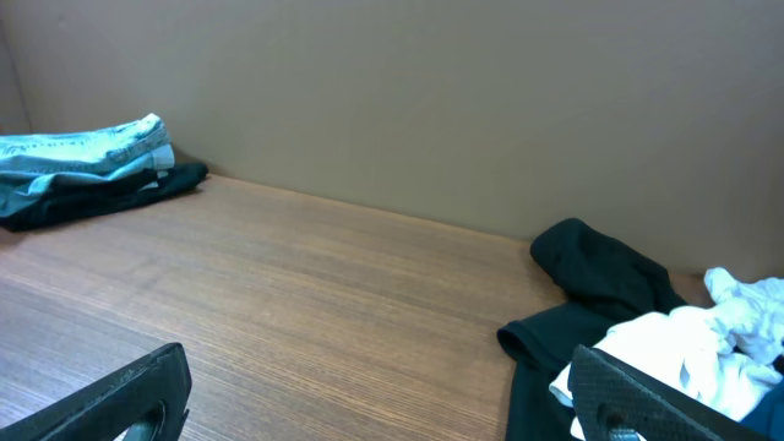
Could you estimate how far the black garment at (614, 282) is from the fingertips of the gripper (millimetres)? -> around 426mm
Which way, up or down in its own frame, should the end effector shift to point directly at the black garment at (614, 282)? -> down
